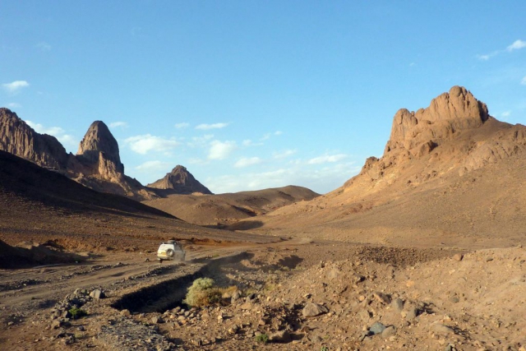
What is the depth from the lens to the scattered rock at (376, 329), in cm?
881.2
